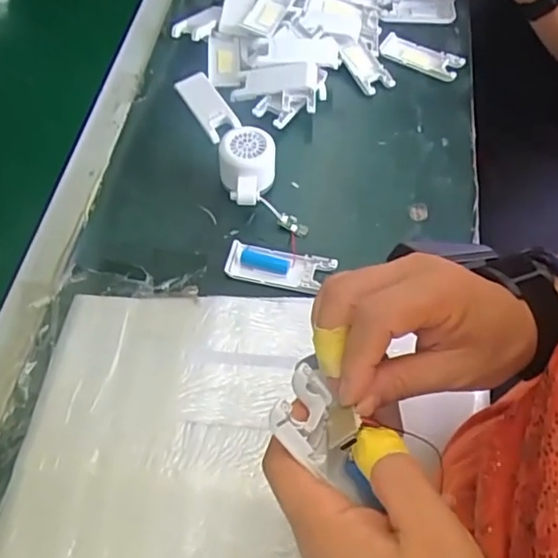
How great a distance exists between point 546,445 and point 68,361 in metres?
0.404

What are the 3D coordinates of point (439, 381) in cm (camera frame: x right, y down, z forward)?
(7.6, 4.9, 27.1)

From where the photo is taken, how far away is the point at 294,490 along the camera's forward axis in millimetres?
244

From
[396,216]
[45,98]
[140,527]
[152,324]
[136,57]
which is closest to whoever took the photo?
[140,527]

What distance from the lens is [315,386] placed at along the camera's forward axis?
27.7 centimetres

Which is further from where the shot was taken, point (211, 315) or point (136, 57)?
point (136, 57)

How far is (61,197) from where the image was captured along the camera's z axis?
609mm

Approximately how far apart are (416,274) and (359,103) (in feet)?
1.589

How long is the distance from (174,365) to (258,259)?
0.133m

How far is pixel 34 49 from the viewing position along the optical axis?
1.559 meters

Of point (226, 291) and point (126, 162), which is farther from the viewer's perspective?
point (126, 162)

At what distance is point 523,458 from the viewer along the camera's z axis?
0.261 meters

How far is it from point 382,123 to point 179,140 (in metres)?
0.237

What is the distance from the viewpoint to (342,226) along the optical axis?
606 mm

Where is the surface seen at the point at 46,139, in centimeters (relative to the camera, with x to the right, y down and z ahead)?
(-65.9, -39.6, 166.4)

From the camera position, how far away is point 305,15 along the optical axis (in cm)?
71.8

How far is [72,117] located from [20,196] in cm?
26.9

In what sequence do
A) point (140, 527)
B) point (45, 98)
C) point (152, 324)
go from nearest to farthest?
point (140, 527) → point (152, 324) → point (45, 98)

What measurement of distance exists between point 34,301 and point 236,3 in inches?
18.06

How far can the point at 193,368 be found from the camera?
1.681 feet

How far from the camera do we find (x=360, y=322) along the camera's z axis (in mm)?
254

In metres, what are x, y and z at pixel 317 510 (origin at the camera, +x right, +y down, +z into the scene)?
(0.016, 0.094, 0.234)

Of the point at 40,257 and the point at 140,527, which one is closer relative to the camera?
the point at 140,527
